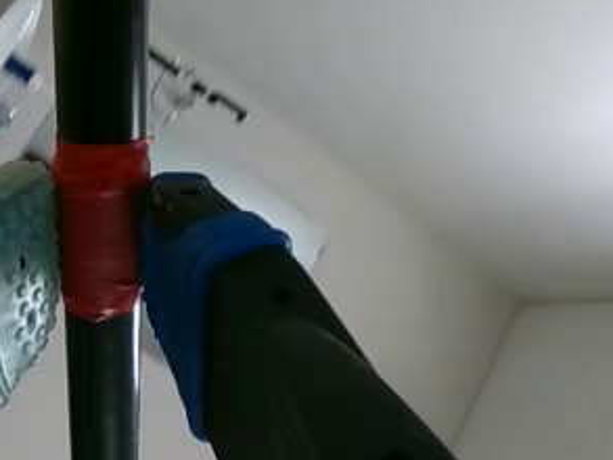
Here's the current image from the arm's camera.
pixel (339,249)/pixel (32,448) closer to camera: pixel (32,448)
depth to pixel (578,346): 2.58 m
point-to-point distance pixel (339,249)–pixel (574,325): 0.73 m
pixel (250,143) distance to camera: 2.55 m
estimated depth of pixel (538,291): 2.78 m
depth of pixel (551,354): 2.66 m
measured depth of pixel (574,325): 2.65 m
